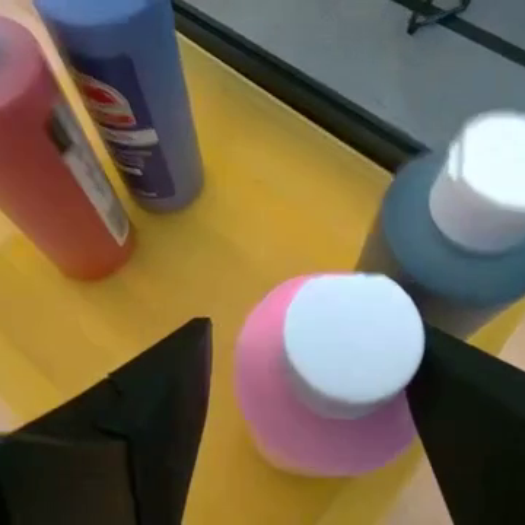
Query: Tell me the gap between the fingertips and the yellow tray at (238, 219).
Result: 18.6 centimeters
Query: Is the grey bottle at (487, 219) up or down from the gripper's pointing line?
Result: up
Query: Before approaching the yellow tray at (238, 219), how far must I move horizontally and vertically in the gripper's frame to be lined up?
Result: 2.8 centimeters to the left and 2.3 centimeters down
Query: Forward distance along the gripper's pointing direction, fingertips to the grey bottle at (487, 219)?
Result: 1.0 centimeters
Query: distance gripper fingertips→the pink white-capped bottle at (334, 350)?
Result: 2.2 centimeters
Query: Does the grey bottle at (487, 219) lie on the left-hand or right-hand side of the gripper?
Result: right
